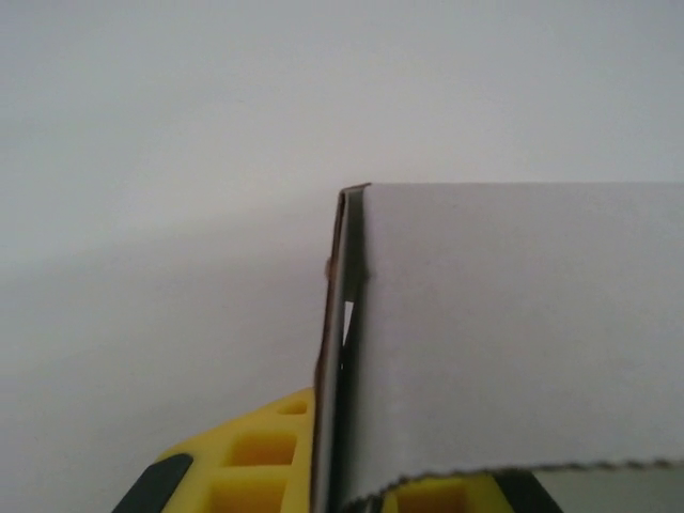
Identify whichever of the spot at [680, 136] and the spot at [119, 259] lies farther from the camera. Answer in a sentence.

The spot at [680, 136] sits farther back.

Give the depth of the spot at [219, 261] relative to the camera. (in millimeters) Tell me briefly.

167 mm from the camera.

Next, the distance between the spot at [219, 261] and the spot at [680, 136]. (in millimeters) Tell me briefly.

approx 241 mm

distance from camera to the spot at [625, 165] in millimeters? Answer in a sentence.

It's 205 mm away.

